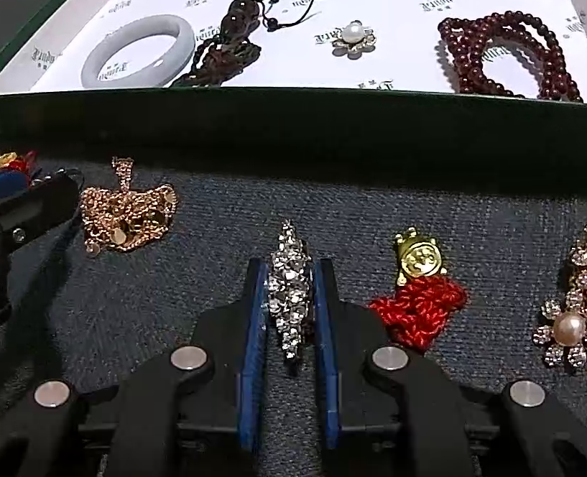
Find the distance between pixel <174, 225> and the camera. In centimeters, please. ~16.1 cm
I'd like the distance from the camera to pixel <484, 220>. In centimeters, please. ~13.6 cm
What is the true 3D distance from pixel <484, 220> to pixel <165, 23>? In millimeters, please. ~205 mm
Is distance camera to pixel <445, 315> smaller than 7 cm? Nope
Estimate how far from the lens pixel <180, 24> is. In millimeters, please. ~219 mm
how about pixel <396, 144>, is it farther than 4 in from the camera Yep
